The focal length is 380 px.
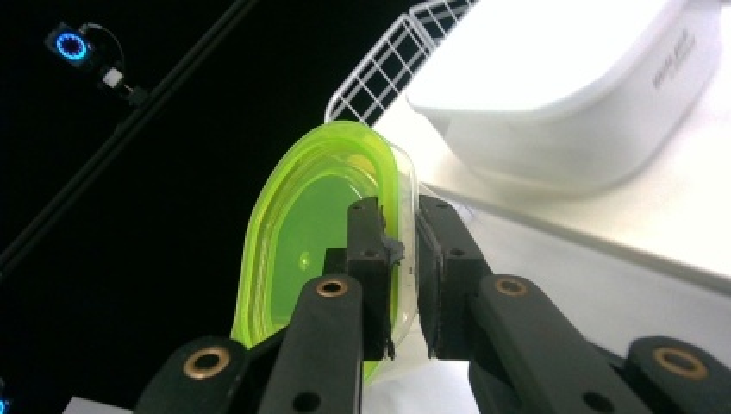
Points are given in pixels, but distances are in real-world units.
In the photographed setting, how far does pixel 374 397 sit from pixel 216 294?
0.940 metres

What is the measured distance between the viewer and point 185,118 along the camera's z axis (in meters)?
1.050

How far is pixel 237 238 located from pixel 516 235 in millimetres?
982

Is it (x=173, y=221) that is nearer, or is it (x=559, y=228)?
(x=559, y=228)

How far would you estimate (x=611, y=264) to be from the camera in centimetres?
33.3

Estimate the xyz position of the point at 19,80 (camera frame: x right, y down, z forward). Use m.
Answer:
(-0.821, -0.301, 0.888)

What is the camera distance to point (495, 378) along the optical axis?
66mm

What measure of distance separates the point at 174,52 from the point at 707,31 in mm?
1132

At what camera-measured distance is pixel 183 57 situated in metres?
1.016

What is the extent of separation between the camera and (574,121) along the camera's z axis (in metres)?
0.143

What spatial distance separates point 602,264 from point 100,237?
1184mm

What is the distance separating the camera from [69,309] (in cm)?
105.9

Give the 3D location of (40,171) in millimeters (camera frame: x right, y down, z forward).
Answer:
(-828, -89, 949)

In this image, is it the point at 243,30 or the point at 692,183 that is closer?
the point at 692,183

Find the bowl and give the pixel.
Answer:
(302, 233)

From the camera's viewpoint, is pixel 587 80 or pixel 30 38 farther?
pixel 30 38

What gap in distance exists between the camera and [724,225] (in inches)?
5.30

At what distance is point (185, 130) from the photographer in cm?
105.8

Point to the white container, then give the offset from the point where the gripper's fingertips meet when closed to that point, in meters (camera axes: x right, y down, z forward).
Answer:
(559, 88), offset (0.065, -0.051, 0.029)
